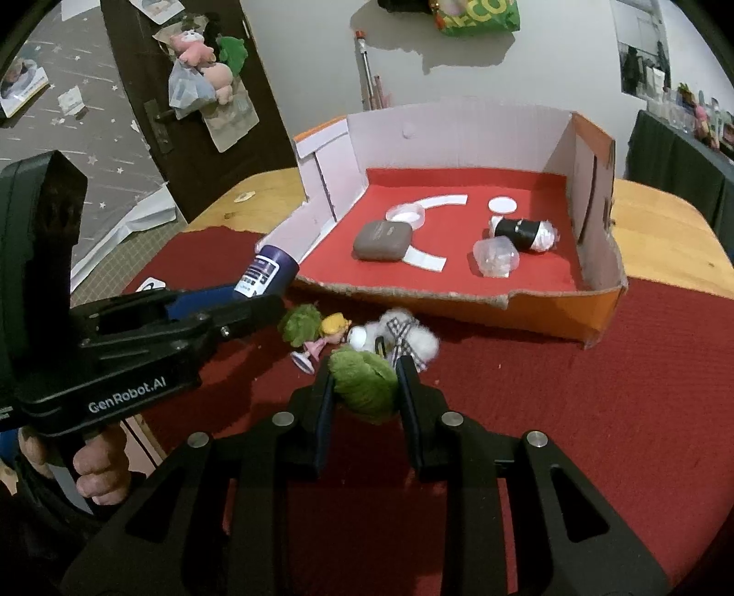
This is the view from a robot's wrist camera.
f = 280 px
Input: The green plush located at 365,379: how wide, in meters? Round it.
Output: Roughly 0.02 m.
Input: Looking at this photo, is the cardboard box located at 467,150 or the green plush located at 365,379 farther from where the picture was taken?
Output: I'd go with the cardboard box.
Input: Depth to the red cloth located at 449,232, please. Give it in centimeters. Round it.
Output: Maybe 26 cm.
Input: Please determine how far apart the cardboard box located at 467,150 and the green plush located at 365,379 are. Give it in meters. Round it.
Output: It comes to 0.29 m.
